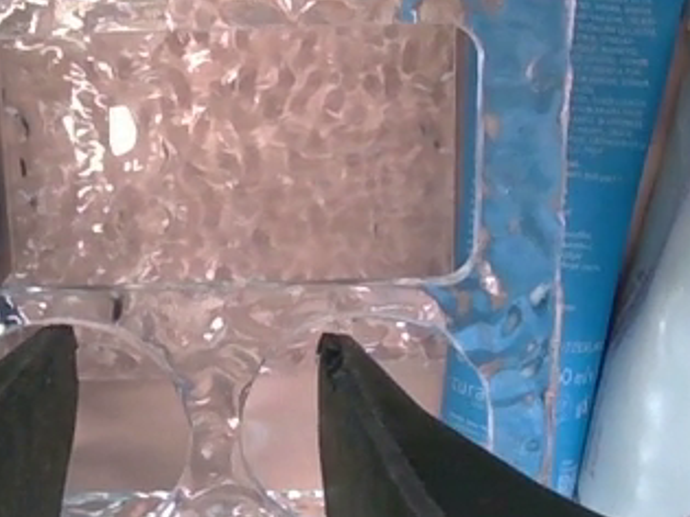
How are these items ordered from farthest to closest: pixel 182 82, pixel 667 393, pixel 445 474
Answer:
pixel 667 393 > pixel 182 82 > pixel 445 474

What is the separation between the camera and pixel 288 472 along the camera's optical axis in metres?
0.15

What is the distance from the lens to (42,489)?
0.12 m

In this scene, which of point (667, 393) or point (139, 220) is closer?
point (139, 220)

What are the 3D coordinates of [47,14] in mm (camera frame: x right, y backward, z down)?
(-42, -127, -34)

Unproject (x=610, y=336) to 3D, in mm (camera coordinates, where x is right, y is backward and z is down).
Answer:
(56, -212, 16)

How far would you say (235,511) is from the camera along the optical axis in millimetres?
146

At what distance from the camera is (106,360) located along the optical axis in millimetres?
141

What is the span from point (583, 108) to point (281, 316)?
0.09 m

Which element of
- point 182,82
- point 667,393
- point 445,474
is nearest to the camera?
point 445,474

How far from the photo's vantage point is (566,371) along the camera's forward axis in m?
0.21

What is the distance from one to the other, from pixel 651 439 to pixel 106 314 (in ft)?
0.40

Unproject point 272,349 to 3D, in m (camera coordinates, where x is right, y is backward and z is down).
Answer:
(-0.011, -0.142, 0.013)

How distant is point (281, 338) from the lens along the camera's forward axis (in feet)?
0.46

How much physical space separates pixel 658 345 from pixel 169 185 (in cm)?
10.9

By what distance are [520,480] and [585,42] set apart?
12.9cm

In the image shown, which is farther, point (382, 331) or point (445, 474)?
point (382, 331)

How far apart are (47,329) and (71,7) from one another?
0.05 metres

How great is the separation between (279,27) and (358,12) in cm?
1.2

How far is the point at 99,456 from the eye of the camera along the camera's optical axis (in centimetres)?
14.5

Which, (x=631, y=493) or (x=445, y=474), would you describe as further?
(x=631, y=493)

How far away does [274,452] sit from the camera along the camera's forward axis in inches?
5.73

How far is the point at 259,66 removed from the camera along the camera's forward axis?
0.14m
